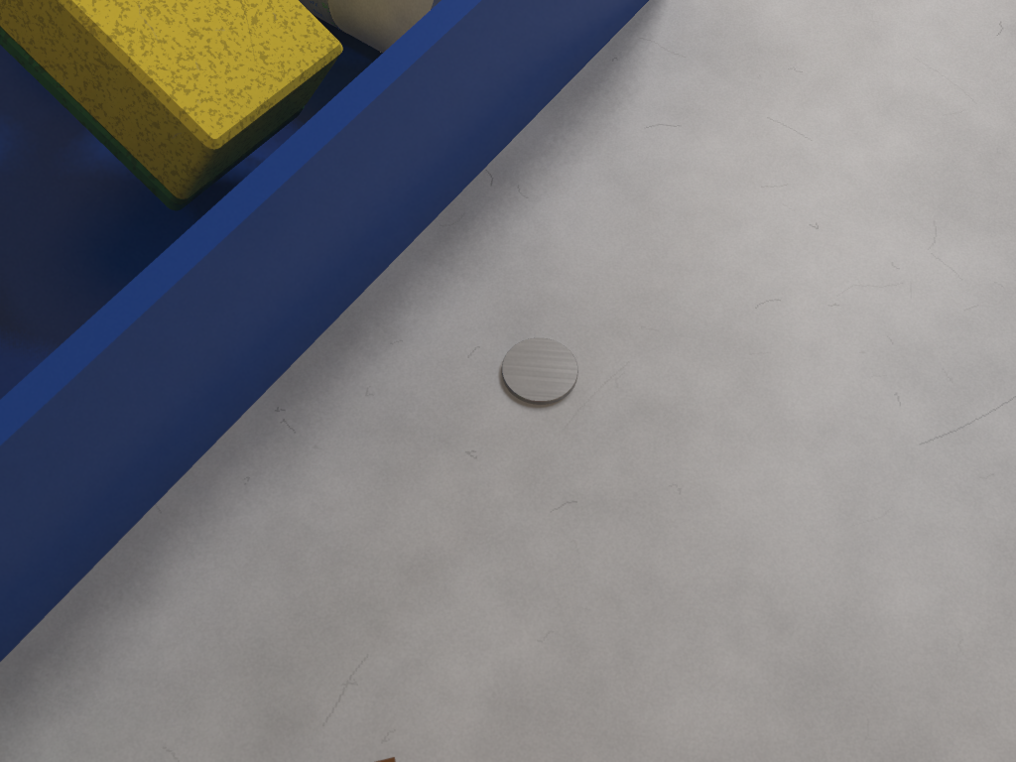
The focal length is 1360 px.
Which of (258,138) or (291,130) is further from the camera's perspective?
(291,130)

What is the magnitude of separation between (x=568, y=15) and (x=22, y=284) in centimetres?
19.4

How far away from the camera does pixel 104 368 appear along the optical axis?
32.8cm

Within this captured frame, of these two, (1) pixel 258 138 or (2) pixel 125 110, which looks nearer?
(2) pixel 125 110

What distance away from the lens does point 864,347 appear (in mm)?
421

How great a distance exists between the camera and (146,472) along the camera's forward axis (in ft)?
1.219

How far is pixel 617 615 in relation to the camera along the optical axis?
0.371 m

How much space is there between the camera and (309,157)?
358 mm

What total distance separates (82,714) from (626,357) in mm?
185

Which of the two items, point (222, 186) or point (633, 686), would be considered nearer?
point (633, 686)

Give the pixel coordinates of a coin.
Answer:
(540, 371)

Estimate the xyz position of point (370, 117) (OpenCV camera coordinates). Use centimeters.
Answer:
(-3.8, -7.2, 37.3)

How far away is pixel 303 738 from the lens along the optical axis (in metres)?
0.351

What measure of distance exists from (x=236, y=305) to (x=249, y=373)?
3.2 centimetres

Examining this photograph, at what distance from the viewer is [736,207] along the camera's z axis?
0.449 m

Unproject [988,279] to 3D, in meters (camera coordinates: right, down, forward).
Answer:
(0.154, -0.033, 0.436)

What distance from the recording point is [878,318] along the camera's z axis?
427 millimetres

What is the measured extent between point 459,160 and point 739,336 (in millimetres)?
105
